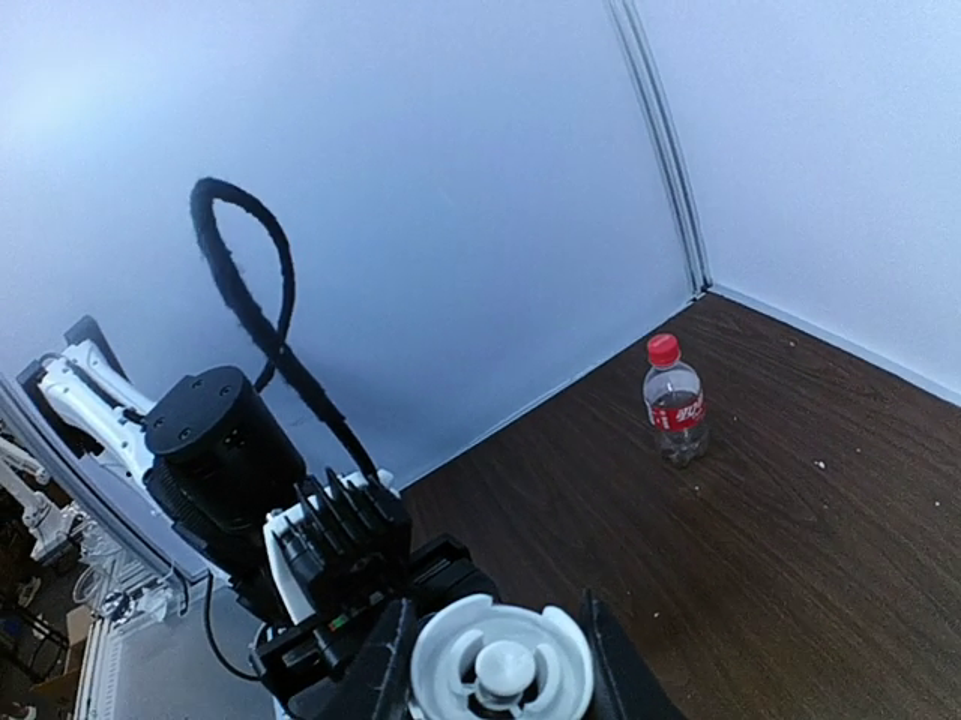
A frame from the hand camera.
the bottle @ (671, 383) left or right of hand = right
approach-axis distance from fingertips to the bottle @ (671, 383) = 37.2 cm
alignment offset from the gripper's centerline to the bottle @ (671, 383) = 18.0 cm to the right, 13.1 cm down
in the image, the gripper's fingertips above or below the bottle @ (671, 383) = below
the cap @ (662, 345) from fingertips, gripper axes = 16.6 cm to the right, 9.2 cm down, 37.5 cm forward
